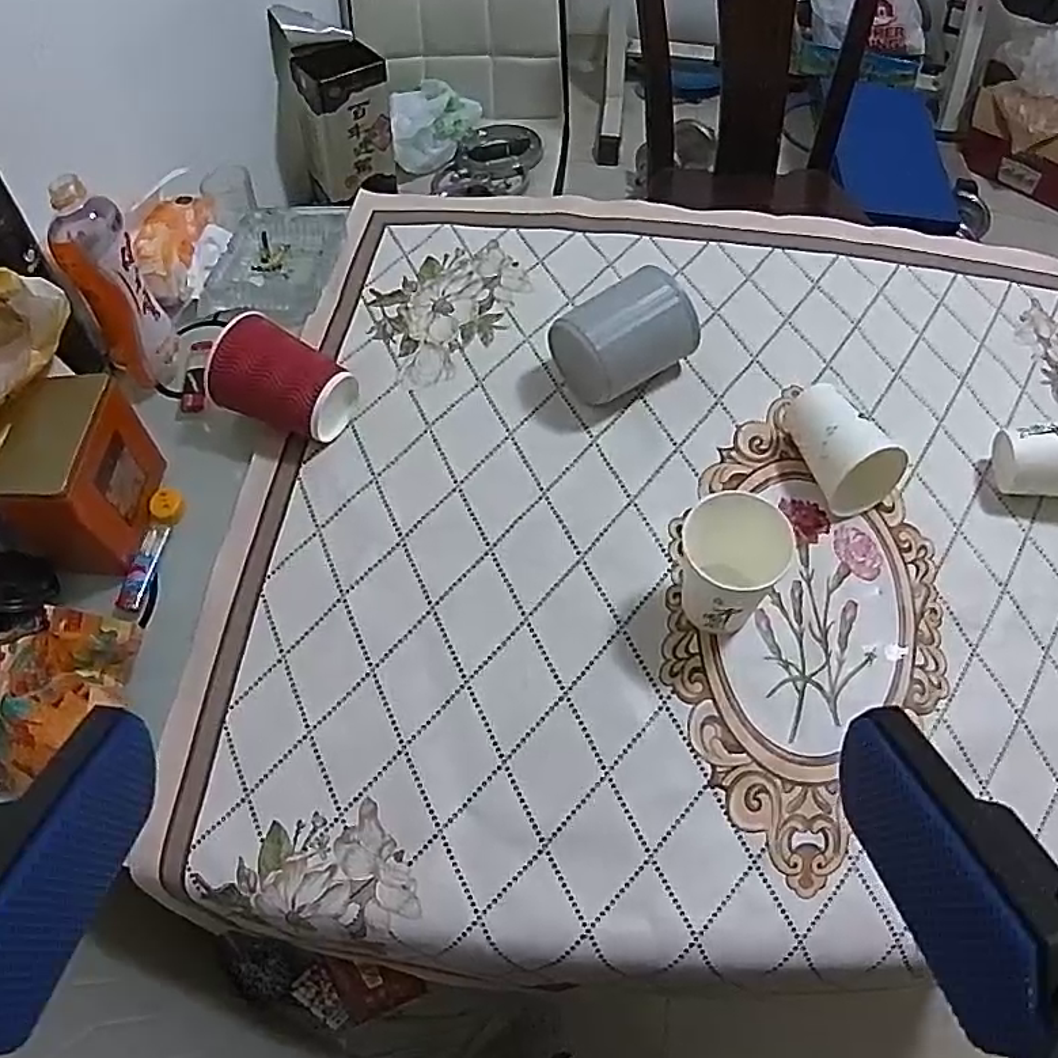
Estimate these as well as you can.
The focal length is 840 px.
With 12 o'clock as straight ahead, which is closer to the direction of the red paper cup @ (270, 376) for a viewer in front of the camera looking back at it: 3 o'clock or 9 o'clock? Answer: 3 o'clock
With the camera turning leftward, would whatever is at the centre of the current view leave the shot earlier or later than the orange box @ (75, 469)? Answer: earlier
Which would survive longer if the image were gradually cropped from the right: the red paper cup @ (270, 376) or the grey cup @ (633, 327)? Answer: the red paper cup
